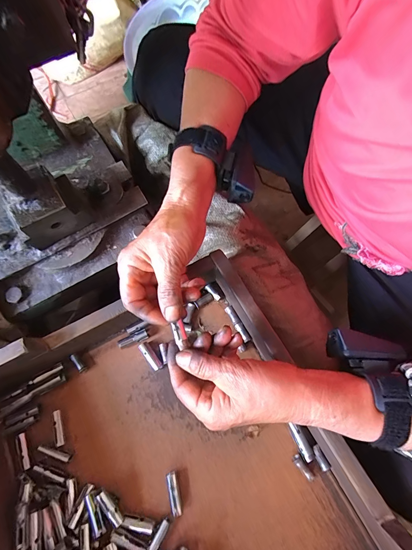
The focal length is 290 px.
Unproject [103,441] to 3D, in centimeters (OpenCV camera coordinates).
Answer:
(-11.6, 18.7, 32.9)

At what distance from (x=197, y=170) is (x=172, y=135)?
184 millimetres

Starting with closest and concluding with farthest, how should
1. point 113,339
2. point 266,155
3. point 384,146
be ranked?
point 384,146
point 113,339
point 266,155

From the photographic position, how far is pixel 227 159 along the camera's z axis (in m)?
0.322

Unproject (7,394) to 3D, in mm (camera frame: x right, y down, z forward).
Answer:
(-226, 136, 333)

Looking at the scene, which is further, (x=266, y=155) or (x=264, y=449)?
(x=266, y=155)

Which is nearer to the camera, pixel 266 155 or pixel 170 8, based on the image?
pixel 266 155

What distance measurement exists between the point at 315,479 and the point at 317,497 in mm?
16

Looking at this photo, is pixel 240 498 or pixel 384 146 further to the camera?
pixel 240 498

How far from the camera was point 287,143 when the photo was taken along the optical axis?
460 millimetres

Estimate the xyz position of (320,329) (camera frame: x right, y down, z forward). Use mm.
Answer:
(148, 70, 377)

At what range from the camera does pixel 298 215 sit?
2.802 ft

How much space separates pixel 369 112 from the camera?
0.863 feet

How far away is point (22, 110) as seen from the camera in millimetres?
225

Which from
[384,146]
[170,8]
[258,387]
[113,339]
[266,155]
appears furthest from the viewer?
[170,8]

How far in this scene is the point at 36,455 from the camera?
0.319m

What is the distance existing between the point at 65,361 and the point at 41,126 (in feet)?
0.941

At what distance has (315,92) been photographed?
0.411 metres

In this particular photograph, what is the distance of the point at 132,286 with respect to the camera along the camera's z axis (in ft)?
0.925

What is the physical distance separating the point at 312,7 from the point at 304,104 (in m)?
0.192

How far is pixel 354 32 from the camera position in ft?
0.785

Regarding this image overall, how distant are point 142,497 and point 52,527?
0.293 feet

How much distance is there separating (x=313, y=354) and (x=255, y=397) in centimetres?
15.8
